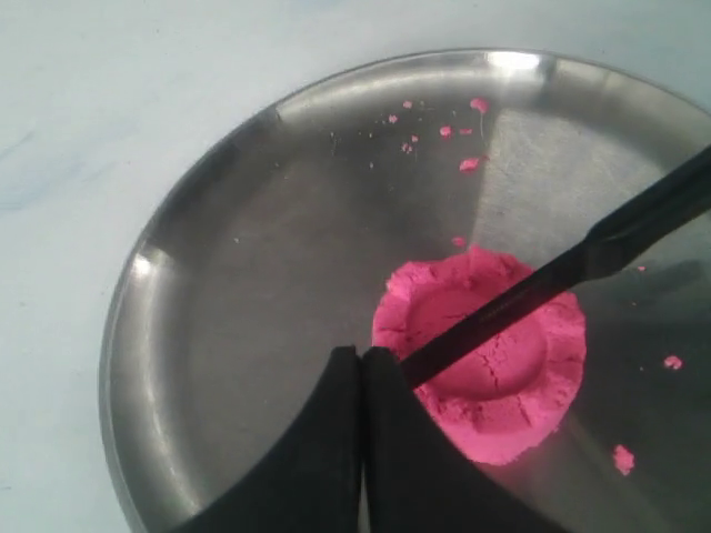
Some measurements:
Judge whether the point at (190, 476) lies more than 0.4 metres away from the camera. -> nope
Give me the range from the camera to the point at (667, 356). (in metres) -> 0.190 metres
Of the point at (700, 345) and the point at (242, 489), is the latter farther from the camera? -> nope
